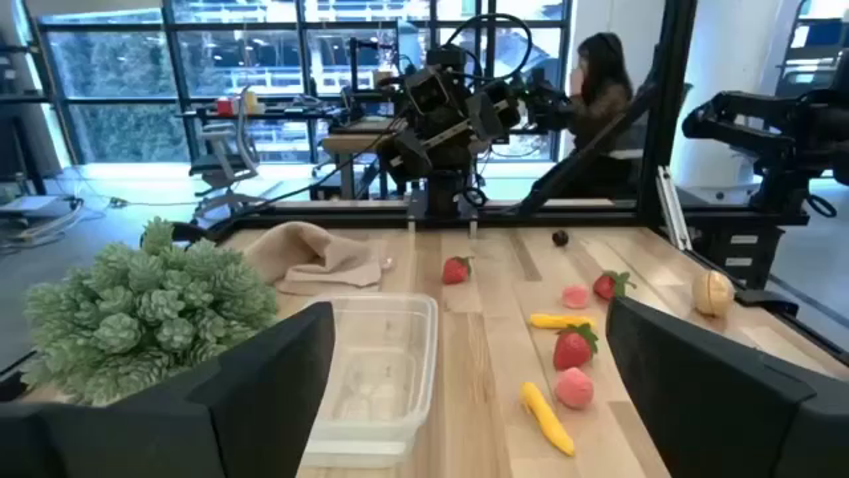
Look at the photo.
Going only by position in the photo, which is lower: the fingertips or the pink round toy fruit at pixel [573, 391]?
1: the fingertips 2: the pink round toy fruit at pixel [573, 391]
2
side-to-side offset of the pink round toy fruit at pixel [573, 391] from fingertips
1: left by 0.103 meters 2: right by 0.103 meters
2
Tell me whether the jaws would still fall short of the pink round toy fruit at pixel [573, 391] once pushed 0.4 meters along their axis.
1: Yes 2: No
2
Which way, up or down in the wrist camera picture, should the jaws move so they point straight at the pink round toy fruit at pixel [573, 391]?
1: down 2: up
1
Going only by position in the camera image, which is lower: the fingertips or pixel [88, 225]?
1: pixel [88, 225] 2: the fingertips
2
